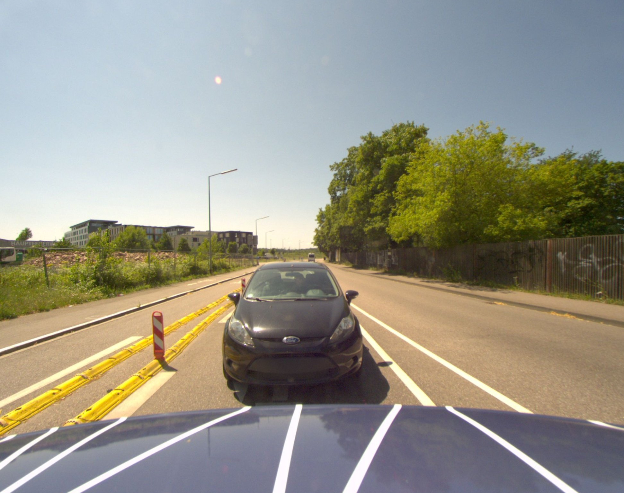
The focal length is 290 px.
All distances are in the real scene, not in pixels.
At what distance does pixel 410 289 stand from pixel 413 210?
536cm

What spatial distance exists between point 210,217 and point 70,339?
18.9 metres

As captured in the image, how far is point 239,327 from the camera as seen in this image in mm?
3330

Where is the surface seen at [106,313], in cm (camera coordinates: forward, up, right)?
(852, -202, -623)

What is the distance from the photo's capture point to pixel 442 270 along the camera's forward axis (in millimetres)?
16815

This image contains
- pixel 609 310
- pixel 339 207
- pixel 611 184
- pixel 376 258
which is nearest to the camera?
pixel 609 310

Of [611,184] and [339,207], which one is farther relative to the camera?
[611,184]

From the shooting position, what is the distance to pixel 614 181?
44945 mm

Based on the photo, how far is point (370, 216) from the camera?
25136 millimetres

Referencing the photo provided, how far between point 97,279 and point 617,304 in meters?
17.9

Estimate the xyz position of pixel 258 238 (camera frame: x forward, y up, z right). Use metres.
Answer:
(46.20, 1.15, -8.52)

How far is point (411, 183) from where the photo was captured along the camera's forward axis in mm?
20839

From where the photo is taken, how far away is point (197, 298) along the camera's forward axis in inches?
483

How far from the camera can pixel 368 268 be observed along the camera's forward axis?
30.8m

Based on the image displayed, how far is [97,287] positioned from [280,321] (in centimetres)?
1142

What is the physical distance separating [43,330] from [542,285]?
15931 mm

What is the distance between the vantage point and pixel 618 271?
29.8ft

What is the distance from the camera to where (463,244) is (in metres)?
16.1

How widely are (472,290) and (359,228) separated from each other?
13595 millimetres

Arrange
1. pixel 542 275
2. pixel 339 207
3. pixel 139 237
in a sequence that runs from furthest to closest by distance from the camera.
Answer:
1. pixel 139 237
2. pixel 339 207
3. pixel 542 275

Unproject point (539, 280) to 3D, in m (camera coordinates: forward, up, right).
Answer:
(11.65, -1.33, 8.76)

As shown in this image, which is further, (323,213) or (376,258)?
(323,213)

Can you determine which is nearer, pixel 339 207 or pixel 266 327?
pixel 266 327
